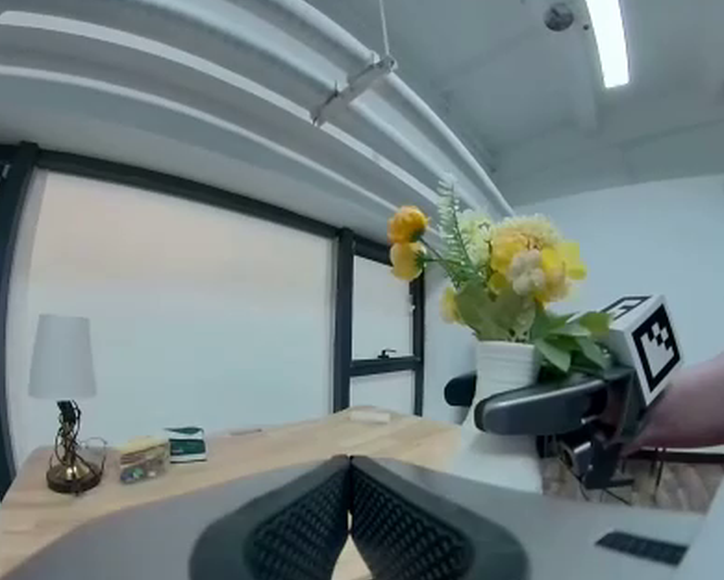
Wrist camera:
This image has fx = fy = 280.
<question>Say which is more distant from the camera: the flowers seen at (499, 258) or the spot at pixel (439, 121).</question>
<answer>spot at pixel (439, 121)</answer>
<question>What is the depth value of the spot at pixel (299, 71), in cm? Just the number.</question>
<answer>85.7</answer>
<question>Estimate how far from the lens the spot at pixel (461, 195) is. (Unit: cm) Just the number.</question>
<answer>174.2</answer>
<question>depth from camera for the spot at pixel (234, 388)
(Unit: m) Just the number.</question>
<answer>1.184</answer>
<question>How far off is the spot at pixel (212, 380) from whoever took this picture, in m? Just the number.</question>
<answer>1.116</answer>
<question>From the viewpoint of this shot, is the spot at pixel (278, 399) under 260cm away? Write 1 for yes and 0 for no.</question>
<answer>1</answer>
